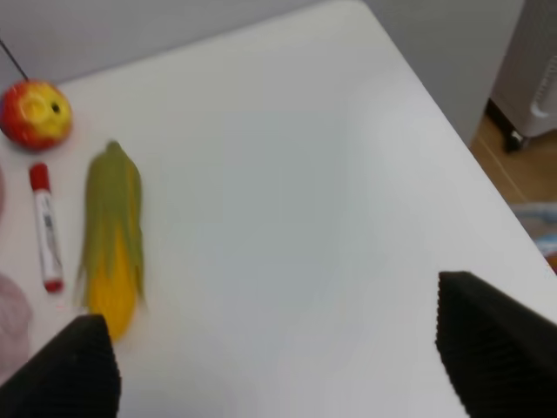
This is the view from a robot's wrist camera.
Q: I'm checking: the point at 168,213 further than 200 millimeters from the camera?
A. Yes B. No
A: A
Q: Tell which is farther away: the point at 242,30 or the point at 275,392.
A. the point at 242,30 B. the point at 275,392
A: A
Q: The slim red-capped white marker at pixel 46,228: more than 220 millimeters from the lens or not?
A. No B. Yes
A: B
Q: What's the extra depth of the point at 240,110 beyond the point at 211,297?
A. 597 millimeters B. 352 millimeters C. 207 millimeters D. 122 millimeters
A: D
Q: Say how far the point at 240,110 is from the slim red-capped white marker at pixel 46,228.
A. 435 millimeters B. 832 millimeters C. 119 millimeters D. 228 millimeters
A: D
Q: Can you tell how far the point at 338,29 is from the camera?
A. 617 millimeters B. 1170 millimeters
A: A
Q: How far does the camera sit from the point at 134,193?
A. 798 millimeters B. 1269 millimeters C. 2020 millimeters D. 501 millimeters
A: D
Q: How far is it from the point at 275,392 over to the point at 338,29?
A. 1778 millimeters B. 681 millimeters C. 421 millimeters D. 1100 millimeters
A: C
